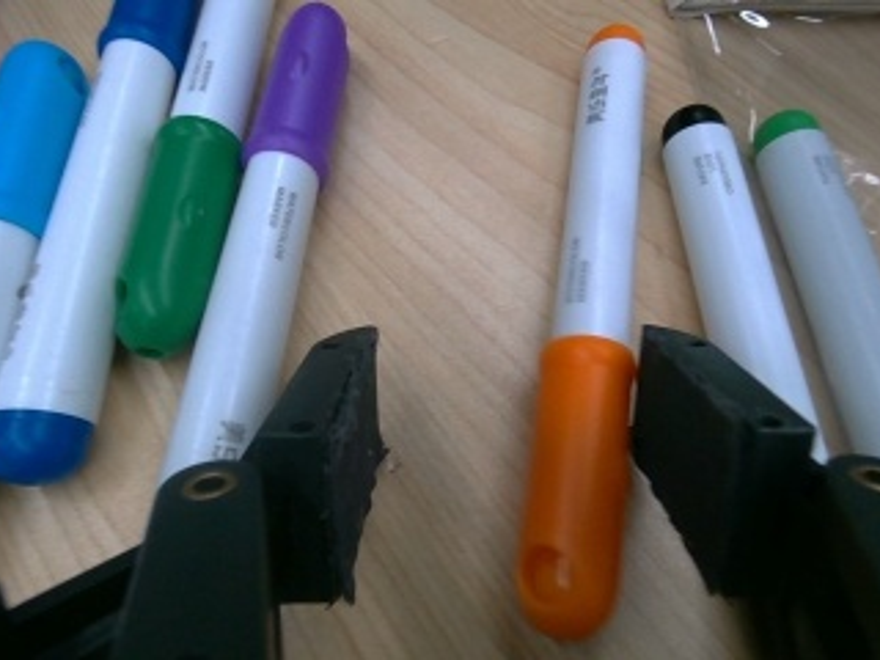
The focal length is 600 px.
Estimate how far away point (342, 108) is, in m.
0.14
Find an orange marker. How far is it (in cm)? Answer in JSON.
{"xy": [584, 372], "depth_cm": 10.0}
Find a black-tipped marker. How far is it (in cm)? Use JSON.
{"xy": [738, 276], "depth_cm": 11.5}
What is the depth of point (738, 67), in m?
0.16
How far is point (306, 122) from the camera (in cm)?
12.0
